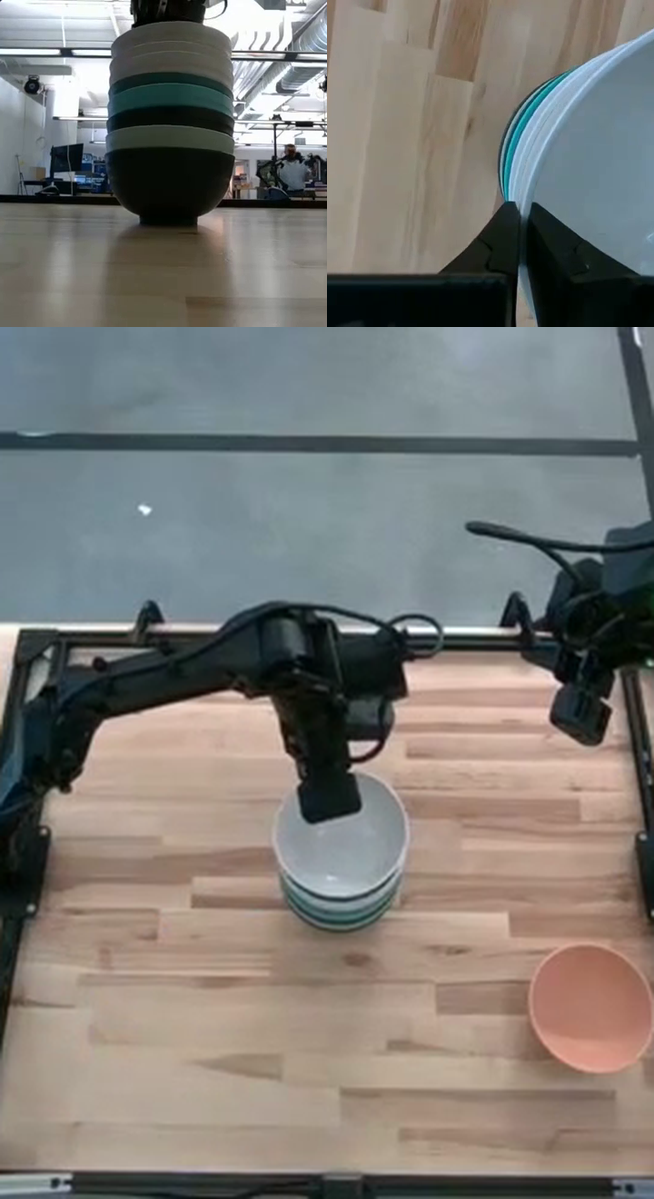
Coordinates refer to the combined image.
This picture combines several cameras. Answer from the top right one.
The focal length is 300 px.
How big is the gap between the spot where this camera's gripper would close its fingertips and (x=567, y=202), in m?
0.034

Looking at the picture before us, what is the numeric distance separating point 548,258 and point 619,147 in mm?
84

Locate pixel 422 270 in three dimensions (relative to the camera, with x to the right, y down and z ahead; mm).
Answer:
(-74, 117, 321)

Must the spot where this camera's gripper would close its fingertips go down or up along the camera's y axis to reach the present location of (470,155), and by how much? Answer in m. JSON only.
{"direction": "up", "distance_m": 0.028}

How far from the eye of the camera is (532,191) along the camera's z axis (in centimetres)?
9.7

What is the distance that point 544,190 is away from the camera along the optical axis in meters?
0.129

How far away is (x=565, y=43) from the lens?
0.292m

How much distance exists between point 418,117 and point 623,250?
21.9 centimetres

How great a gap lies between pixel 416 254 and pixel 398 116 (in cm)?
14.6

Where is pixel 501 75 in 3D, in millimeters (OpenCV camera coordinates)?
(10, -88, 291)

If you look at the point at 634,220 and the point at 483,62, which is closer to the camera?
the point at 634,220

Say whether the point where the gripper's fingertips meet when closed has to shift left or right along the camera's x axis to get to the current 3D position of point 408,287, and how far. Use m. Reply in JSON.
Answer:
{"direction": "left", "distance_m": 0.023}

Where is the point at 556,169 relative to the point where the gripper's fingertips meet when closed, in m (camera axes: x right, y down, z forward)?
(0.016, -0.017, 0.018)

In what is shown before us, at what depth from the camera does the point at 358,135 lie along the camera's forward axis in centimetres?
28.9

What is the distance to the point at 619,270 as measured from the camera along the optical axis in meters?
0.059

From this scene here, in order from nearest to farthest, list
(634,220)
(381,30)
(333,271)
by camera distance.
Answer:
(634,220) → (381,30) → (333,271)

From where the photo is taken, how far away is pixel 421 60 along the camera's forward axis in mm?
283

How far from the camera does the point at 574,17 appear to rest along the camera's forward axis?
0.288 meters

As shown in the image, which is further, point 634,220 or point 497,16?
point 497,16

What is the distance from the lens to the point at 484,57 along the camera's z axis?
287 mm

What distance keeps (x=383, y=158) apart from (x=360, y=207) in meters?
0.056

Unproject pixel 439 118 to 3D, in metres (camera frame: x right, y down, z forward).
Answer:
(-0.051, -0.045, 0.294)

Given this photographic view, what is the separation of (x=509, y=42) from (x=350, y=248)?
266 millimetres

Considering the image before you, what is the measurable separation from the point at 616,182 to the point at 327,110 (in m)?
0.266

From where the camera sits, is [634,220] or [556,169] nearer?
[556,169]

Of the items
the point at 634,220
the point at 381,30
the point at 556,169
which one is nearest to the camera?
the point at 556,169

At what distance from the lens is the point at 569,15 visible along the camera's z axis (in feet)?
0.943
